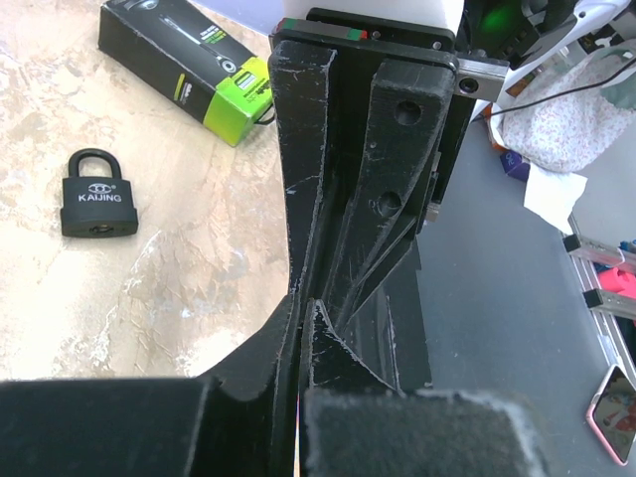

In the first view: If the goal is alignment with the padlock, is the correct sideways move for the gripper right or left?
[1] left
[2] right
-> 1
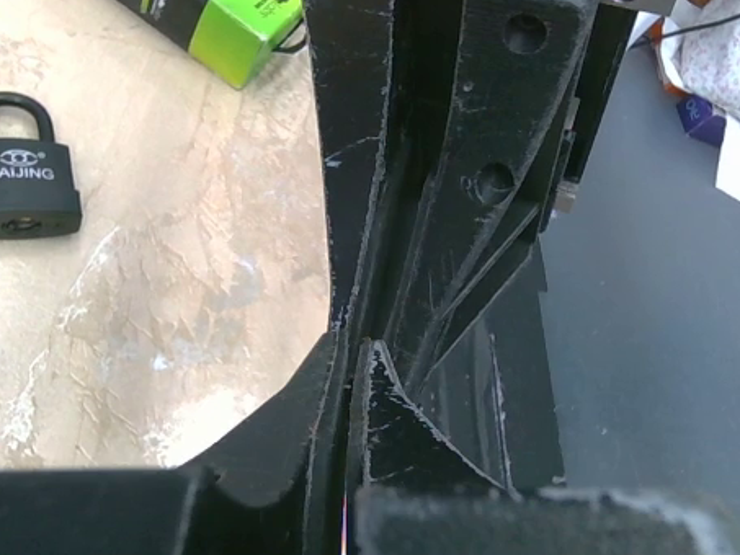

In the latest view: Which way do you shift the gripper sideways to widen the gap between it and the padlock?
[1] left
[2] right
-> 2
